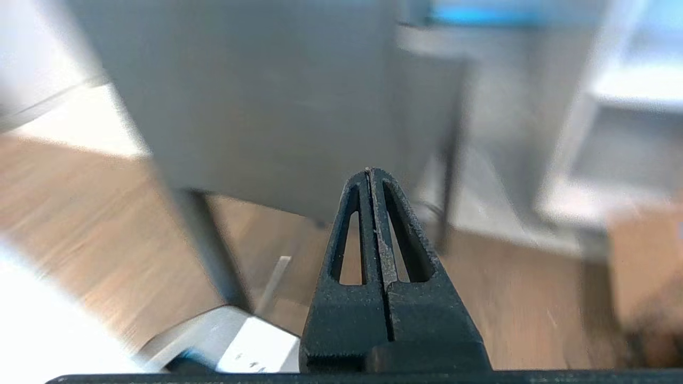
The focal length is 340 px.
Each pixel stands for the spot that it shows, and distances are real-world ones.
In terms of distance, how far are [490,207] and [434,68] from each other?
2.102 feet

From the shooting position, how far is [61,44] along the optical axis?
6.443ft

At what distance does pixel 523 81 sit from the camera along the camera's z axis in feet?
5.082

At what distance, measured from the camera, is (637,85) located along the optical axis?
0.655 m

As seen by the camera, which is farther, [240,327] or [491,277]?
[491,277]

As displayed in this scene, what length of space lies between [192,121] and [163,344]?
46.6cm

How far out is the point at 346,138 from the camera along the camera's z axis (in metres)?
0.297

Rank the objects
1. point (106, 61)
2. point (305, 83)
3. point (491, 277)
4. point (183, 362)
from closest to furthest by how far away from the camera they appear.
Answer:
1. point (305, 83)
2. point (106, 61)
3. point (183, 362)
4. point (491, 277)

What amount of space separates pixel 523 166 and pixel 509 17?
1.405 meters

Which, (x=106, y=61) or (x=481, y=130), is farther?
(x=481, y=130)

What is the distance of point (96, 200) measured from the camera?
1.333 m

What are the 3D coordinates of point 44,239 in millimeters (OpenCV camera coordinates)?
(-1058, 164, 1209)

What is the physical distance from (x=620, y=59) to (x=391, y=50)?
31.18 inches

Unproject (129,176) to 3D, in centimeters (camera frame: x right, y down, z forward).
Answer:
(-88.2, -7.1, 141.8)

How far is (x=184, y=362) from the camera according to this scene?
1.963 feet

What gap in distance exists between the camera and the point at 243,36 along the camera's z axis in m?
0.269

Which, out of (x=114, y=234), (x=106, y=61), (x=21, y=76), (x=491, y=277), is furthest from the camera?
(x=21, y=76)

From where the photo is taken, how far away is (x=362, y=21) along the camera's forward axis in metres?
0.226

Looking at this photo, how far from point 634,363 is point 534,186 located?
0.546 m

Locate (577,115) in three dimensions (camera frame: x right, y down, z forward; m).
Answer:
(0.488, -0.161, 0.697)

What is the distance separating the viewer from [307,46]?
0.830 ft

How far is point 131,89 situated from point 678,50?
1054mm
